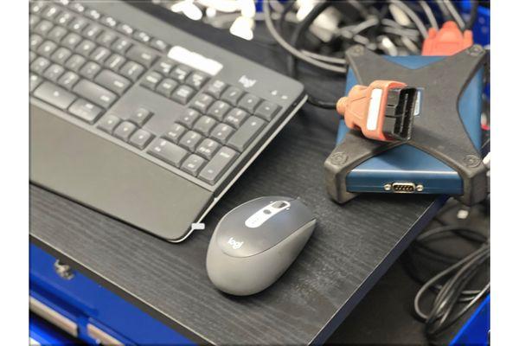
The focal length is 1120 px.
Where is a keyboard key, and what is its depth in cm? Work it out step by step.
Position in the image: (95, 93)
Edge pixels: (75, 85), (114, 101)
Size in pixels = √((114 - 75)² + (101 - 85)²) = 42 px
Actual size ≈ 4.2 cm
Distance from the camera = focal length · actual size / size in pixels = 1120 · 4.2 / 42 = 112.0 cm
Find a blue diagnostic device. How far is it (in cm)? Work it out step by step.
Position in the image: (413, 156)
Edge pixels: (371, 190), (482, 69)
Size in pixels = √((482 - 371)² + (190 - 69)²) = 164 px
Actual size ≈ 14.4 cm
Distance from the camera = focal length · actual size / size in pixels = 1120 · 14.4 / 164 = 98.3 cm
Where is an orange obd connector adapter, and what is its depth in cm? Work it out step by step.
Position in the image: (381, 110)
Edge pixels: (336, 107), (416, 112)
Size in pixels = √((416 - 336)² + (112 - 107)²) = 80 px
Actual size ≈ 6.9 cm
Distance from the camera = focal length · actual size / size in pixels = 1120 · 6.9 / 80 = 96.6 cm
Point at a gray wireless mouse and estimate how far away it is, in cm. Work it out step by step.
Position in the image: (258, 243)
Edge pixels: (213, 282), (304, 204)
Size in pixels = √((304 - 213)² + (282 - 204)²) = 120 px
Actual size ≈ 10.0 cm
Distance from the camera = focal length · actual size / size in pixels = 1120 · 10.0 / 120 = 93.3 cm
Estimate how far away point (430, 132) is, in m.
0.999
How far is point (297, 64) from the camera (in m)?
1.189
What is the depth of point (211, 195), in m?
1.011
